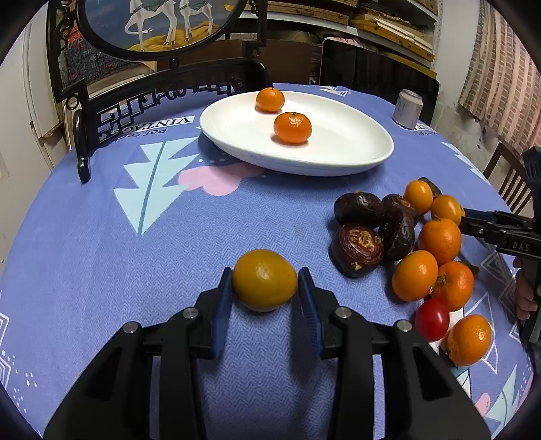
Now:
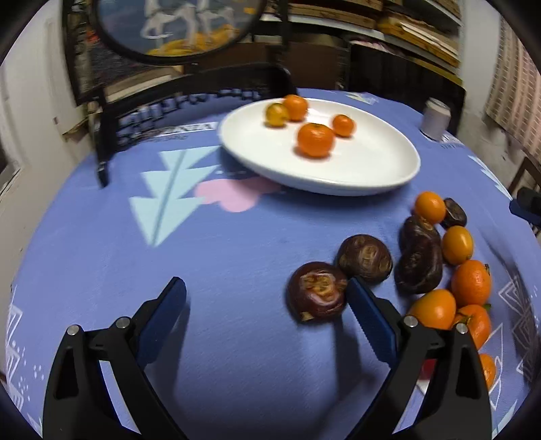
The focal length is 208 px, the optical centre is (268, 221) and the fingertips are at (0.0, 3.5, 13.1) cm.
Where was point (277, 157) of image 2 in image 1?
[256, 144]
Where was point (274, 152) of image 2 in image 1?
[253, 140]
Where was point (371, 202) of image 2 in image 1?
[348, 182]
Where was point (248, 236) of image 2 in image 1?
[232, 217]
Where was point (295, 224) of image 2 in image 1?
[277, 203]
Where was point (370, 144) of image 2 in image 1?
[345, 129]
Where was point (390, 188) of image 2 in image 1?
[364, 167]
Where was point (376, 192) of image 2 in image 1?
[351, 172]
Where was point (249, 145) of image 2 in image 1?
[228, 134]
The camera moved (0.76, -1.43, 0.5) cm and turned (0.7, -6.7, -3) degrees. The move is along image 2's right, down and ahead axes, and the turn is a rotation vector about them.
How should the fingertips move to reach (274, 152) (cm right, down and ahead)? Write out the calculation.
In image 1: (253, 140)
Lens distortion: small
Corrected for the turn = (253, 140) rotated by (-0.7, 6.7, 3) degrees = (282, 143)
Parallax in y = 143 - 152 = -9 px, too small to triangulate
Estimated depth ≈ 23.8 cm
Right of the camera ≈ 0.7 cm
Down from the camera ≈ -8.1 cm
From the fingertips = (right, down, depth) - fingertips = (0.7, -8.1, 23.8) - (0.0, 3.5, 13.1) = (0.7, -11.6, 10.7) cm
Would closing now pinch that exact spot? no
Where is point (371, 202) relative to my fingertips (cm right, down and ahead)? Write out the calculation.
In image 1: (348, 182)
Lens distortion: small
Corrected for the turn = (348, 182) rotated by (-0.7, 6.7, 3) degrees = (379, 188)
Parallax in y = 188 - 202 = -14 px
Pixels from centre = 188 - 221 = -33 px
Depth = (focal length · move down - pixels from centre · move ahead) / parallax = (208 · (-1.43) - (-33) · 0.5) / (-14) = (-297.44 - (-16.5)) / (-14) = -280.94 / (-14) = 20.1 cm
Right of the camera ≈ 11.0 cm
Down from the camera ≈ -2.0 cm
From the fingertips = (right, down, depth) - fingertips = (11.0, -2.0, 20.1) - (0.0, 3.5, 13.1) = (11.0, -5.5, 7.0) cm
Would closing now pinch that exact spot? no
